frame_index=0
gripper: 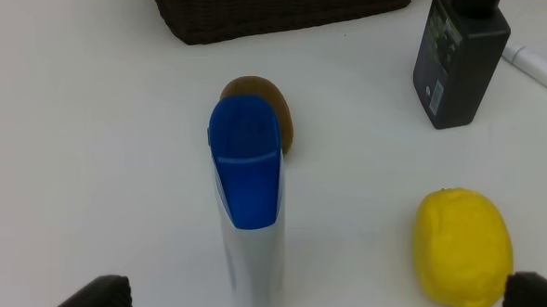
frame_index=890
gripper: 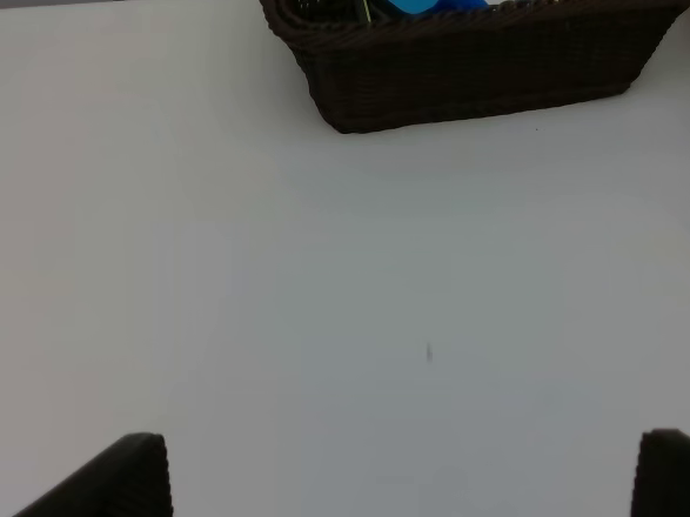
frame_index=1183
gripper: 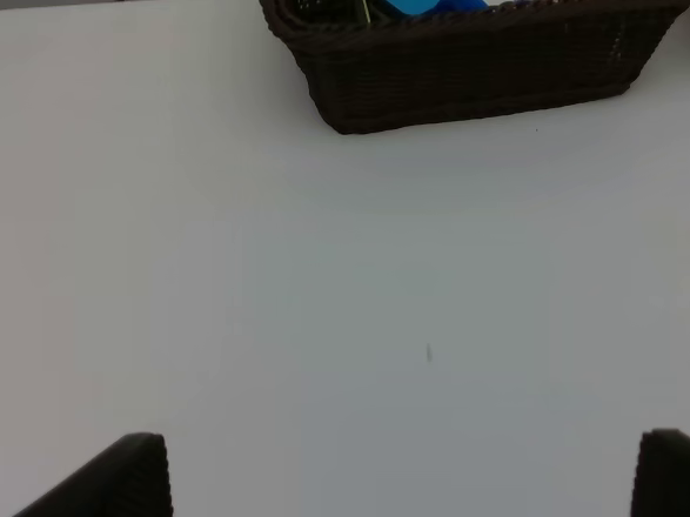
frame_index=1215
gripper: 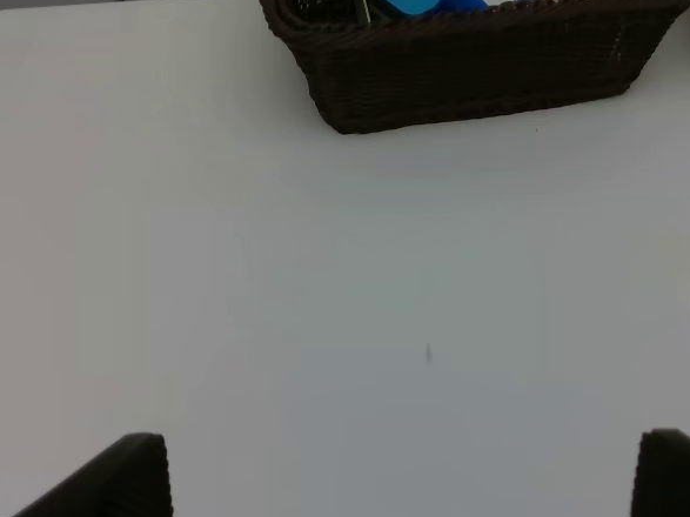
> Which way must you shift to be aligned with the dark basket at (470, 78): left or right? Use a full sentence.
Relative to the end effector, the dark basket at (470, 78) falls on the right.
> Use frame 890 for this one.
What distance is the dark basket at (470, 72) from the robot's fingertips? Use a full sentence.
Measured from the fingertips, the dark basket at (470, 72) is 41.3 centimeters away.
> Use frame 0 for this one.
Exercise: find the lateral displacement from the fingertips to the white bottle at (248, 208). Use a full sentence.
To be in line with the white bottle at (248, 208), the fingertips should slide 2.8 centimeters to the left.
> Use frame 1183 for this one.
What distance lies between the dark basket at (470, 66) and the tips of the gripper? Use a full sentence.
From the fingertips, the distance to the dark basket at (470, 66) comes to 41.0 centimeters.
